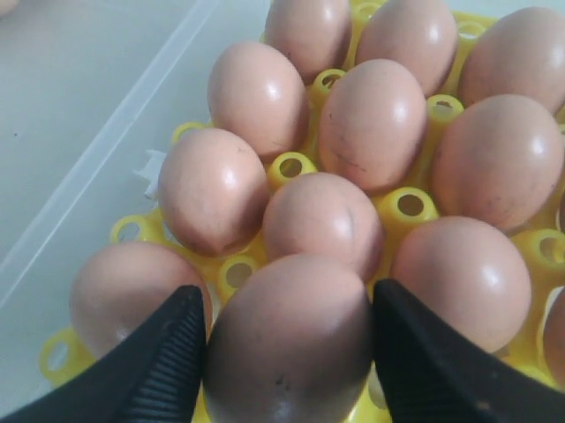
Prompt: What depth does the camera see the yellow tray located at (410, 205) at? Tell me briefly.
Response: 16.2 cm from the camera.

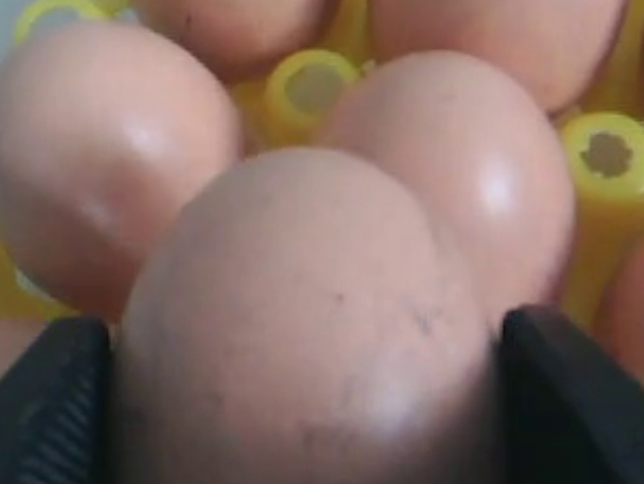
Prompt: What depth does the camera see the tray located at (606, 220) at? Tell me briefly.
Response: 15.8 cm from the camera.

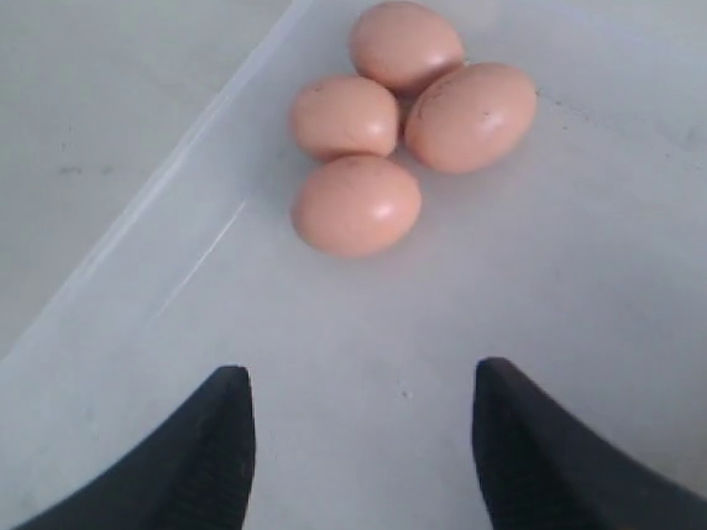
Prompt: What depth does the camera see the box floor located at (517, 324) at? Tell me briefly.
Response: 26.1 cm from the camera.

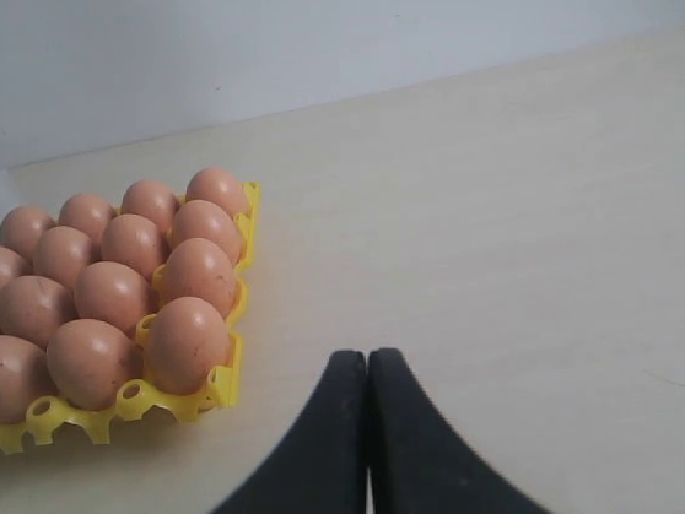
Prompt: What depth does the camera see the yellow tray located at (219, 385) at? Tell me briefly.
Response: 31.6 cm from the camera.

